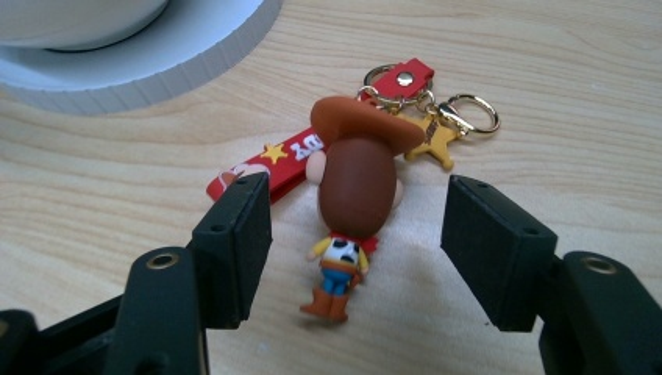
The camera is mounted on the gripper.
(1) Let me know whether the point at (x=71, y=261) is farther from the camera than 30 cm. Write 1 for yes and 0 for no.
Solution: 0
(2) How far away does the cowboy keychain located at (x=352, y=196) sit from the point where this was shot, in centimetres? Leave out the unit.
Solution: 10.3
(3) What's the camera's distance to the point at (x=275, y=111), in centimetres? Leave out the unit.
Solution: 15.3
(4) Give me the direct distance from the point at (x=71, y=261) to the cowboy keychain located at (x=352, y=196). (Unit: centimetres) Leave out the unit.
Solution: 10.7
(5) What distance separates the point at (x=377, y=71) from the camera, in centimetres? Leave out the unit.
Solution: 14.9
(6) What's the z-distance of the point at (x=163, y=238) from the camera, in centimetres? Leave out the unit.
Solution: 12.7
